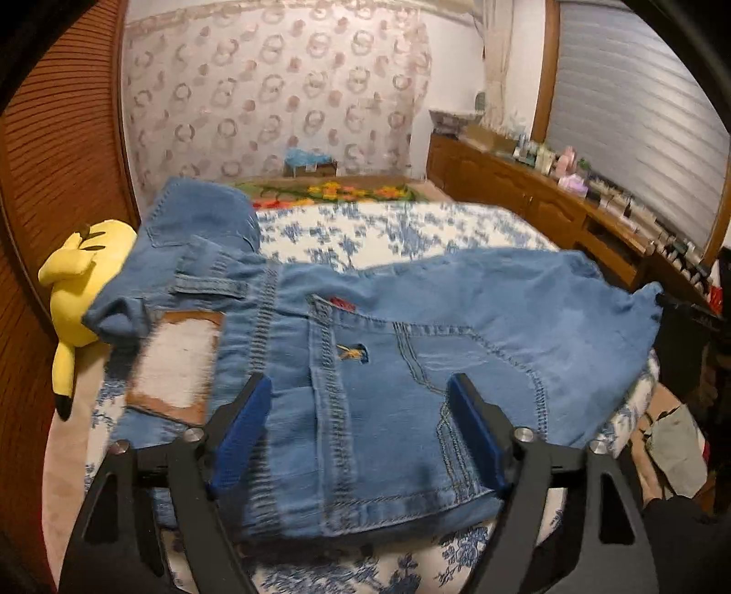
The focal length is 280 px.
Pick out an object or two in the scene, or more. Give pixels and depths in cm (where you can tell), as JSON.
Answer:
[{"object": "blue-and-white floral cushion", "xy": [388, 233], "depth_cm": 37.7}, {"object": "yellow plush toy", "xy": [78, 283]}]

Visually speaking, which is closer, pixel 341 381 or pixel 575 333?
pixel 341 381

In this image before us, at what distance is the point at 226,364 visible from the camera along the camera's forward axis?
0.151m

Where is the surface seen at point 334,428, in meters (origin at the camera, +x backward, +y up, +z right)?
(-0.138, -0.062, -0.013)

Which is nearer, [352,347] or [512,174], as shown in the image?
[352,347]

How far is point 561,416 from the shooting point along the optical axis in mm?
168

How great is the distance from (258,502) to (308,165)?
6.342ft

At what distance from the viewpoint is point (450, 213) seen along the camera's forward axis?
1.548 ft

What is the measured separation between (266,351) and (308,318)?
0.134 feet

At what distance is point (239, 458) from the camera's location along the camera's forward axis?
0.076m

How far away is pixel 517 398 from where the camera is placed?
18.3cm

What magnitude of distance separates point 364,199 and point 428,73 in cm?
144.7

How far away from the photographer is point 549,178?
1.248 metres

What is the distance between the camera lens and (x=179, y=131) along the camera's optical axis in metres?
1.369

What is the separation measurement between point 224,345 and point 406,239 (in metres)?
0.283

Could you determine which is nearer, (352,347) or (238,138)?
(352,347)

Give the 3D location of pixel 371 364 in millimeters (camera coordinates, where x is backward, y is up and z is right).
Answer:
(-189, -38, 8)

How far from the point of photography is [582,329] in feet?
0.810
